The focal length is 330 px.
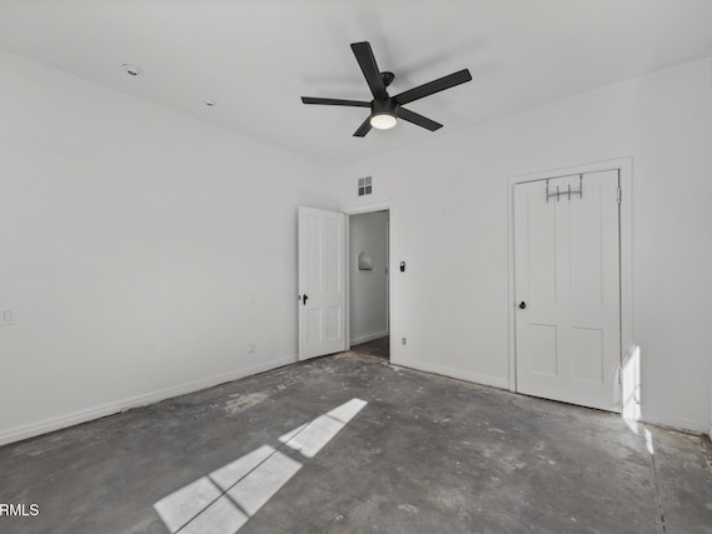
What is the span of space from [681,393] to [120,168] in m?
5.35

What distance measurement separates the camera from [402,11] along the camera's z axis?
2185mm

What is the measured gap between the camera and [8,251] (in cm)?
254

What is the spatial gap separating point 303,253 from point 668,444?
4073mm

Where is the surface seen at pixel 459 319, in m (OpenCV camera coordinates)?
(1.25, 0.63, 4.02)

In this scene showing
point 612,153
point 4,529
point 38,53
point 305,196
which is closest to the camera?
point 4,529

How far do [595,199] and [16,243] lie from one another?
500cm

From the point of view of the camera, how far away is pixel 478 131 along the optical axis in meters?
3.88

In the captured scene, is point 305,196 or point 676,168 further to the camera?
point 305,196

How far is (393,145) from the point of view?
4.46 meters

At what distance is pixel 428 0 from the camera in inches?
82.3

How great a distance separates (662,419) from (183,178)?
5.08 m

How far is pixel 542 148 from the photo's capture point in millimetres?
3455

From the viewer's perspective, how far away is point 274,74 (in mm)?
2853

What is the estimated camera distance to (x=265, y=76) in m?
2.89

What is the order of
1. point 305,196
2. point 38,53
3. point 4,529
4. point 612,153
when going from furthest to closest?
point 305,196, point 612,153, point 38,53, point 4,529

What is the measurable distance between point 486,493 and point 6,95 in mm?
4477

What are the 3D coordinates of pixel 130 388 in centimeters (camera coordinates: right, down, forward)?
(-218, 117, 315)

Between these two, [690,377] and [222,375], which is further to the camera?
[222,375]

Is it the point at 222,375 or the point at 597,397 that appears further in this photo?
the point at 222,375

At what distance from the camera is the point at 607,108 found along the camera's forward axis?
122 inches

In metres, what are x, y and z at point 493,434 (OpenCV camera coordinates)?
(1.10, 1.35, 2.68)

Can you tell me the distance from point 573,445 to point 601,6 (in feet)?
10.0
